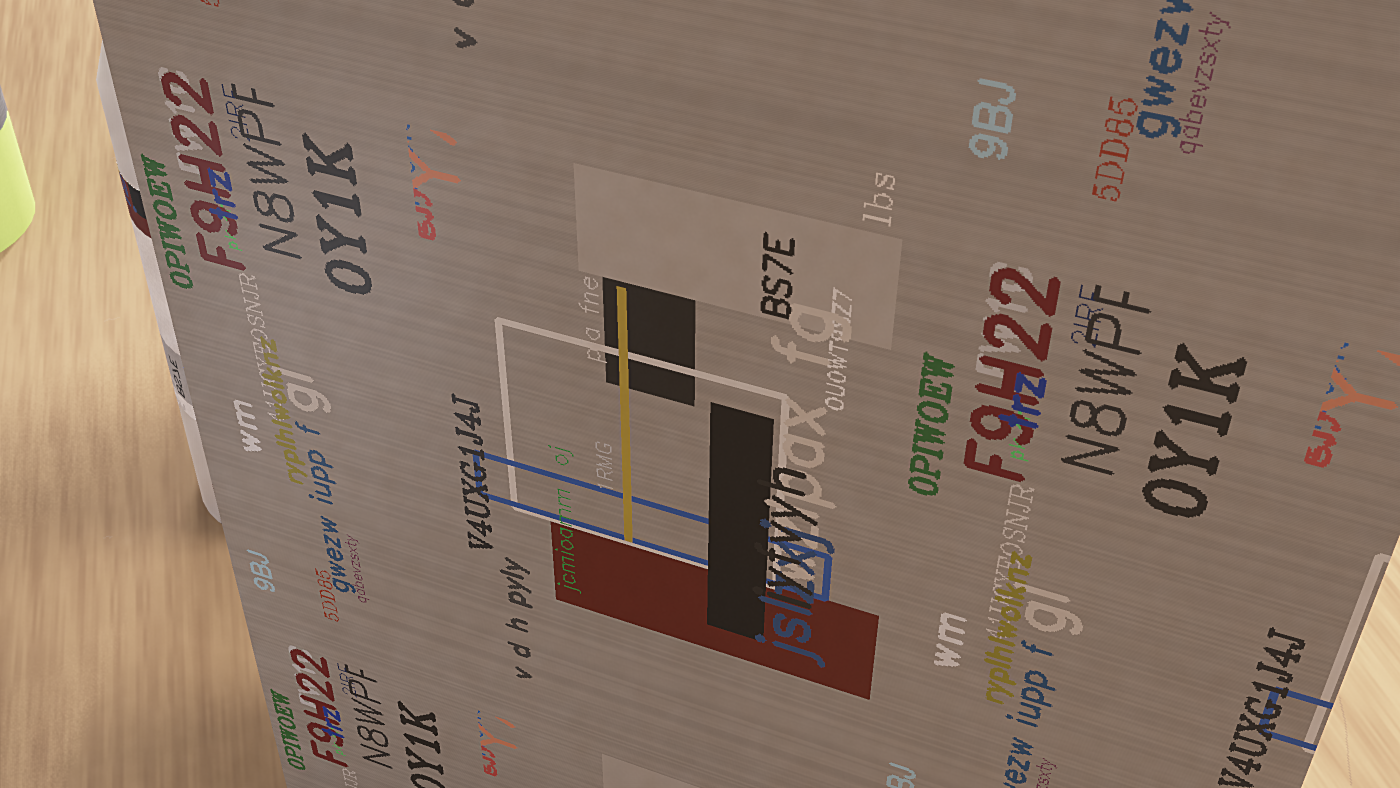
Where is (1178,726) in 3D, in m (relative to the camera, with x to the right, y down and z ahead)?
(0.075, 0.052, 0.257)

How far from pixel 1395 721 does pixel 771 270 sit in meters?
0.277

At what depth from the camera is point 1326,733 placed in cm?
42.4

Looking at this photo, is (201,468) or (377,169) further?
(201,468)

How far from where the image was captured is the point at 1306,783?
0.411 m

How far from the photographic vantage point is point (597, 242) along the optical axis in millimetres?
245

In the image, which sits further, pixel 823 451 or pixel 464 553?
pixel 464 553

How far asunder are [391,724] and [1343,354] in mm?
218

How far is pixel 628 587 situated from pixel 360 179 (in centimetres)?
8.6

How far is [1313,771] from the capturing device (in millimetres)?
414

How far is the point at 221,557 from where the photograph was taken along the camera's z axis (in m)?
0.470

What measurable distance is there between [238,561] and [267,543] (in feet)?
0.040

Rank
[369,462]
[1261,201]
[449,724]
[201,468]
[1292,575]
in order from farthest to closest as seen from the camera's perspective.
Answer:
[201,468], [449,724], [369,462], [1292,575], [1261,201]

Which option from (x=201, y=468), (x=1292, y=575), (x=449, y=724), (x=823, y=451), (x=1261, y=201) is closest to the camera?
(x=1261, y=201)

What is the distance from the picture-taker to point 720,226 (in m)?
0.234

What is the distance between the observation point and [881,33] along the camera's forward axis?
0.206 metres

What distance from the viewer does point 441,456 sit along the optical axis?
289 mm

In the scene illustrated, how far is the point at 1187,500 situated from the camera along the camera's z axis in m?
0.230

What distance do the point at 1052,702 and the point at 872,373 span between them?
0.221ft

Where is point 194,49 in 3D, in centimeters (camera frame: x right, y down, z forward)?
(-7.9, -5.4, 25.4)

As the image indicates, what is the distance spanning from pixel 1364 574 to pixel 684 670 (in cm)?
12.2

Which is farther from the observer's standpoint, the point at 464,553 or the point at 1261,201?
the point at 464,553

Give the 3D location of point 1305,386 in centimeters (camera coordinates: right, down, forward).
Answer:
(7.9, -0.1, 21.2)
